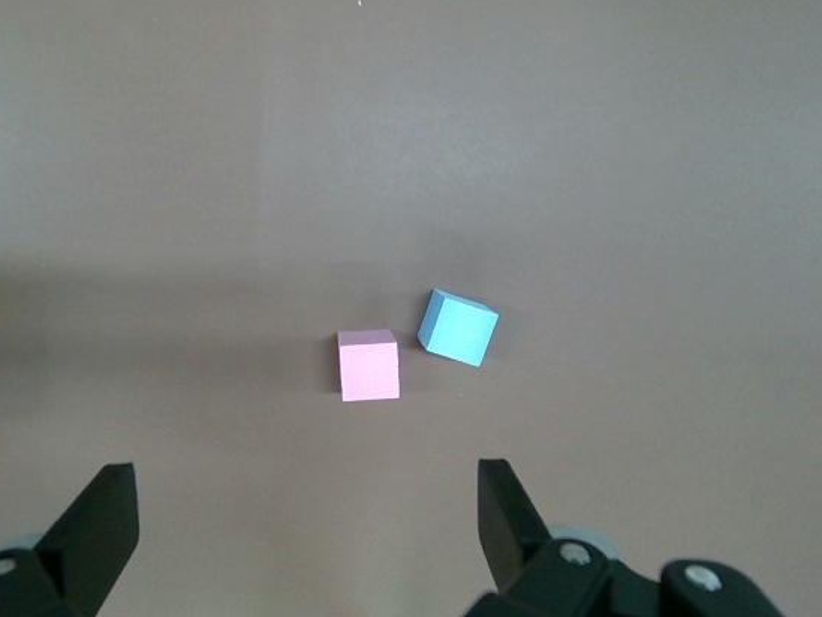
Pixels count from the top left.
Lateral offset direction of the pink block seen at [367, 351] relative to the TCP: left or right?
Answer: right
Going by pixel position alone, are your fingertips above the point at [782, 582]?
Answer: yes
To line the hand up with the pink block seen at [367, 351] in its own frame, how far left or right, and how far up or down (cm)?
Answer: right 3.7 cm / down 8.5 cm
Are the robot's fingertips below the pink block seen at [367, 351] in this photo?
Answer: yes
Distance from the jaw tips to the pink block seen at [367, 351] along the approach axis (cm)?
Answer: 43.0 cm
